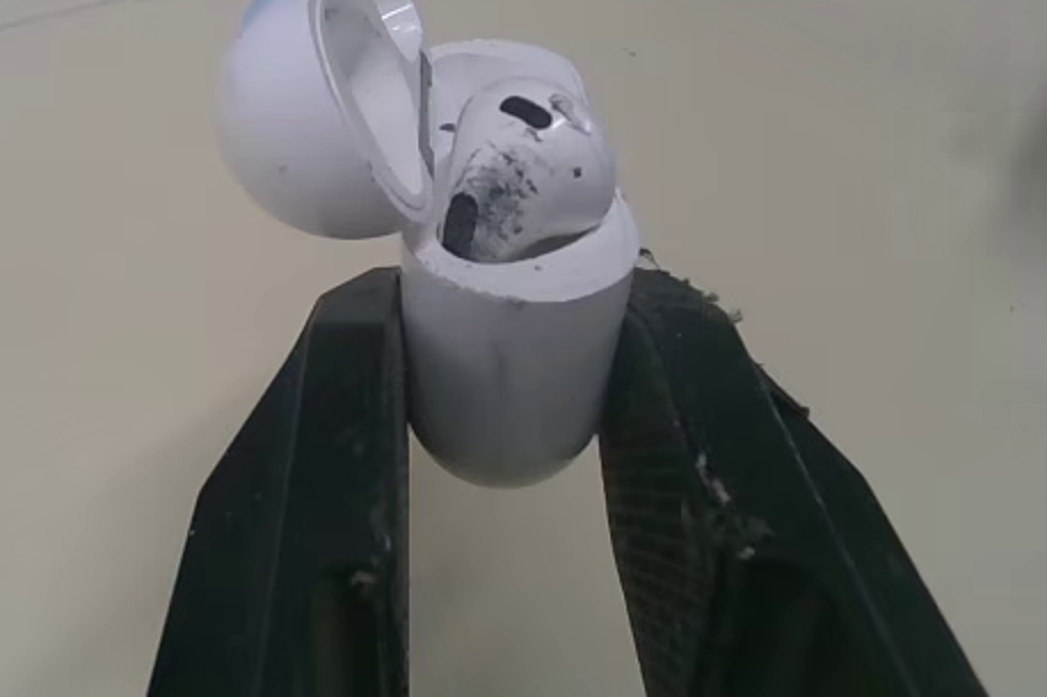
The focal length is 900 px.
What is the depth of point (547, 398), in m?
0.076
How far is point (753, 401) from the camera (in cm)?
6.8
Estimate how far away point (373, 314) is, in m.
0.077
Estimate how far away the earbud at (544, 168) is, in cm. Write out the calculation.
True size ~ 1.4 cm
Edges: (444, 172), (613, 166)
Size in the image = sqrt((613 - 444)**2 + (172 - 166)**2) = 169 px
Distance = focal length * true size / size in the image = 900 * 1.4 / 169 = 7.5 cm
